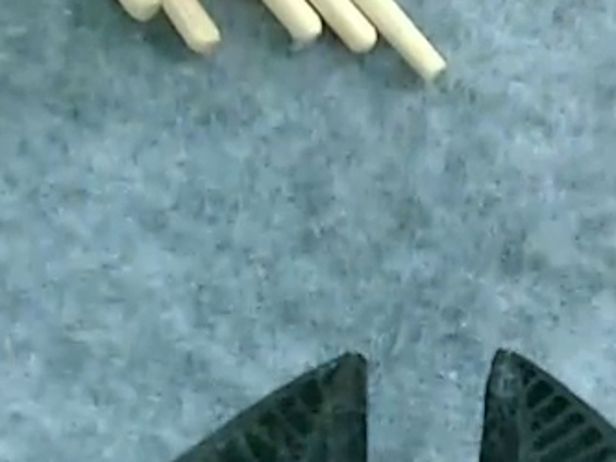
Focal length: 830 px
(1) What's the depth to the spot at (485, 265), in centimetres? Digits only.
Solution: 13.7
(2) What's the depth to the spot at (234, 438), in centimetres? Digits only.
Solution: 10.4
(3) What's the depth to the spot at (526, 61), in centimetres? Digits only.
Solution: 14.2
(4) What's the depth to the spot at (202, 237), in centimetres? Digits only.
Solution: 14.3
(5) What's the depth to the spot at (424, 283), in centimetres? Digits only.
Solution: 13.8
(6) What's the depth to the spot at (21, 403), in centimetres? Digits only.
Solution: 14.1
